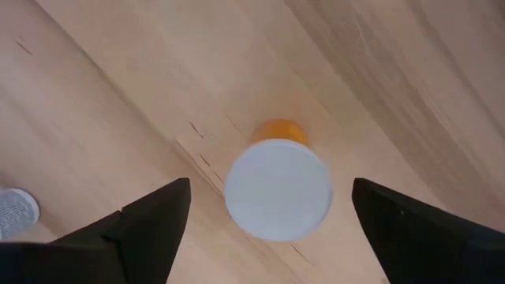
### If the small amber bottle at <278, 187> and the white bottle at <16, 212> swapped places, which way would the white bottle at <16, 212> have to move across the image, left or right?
Right

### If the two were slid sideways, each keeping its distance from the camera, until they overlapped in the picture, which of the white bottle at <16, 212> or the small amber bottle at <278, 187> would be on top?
The small amber bottle

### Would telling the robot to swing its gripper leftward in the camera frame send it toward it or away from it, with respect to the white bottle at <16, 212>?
Toward it

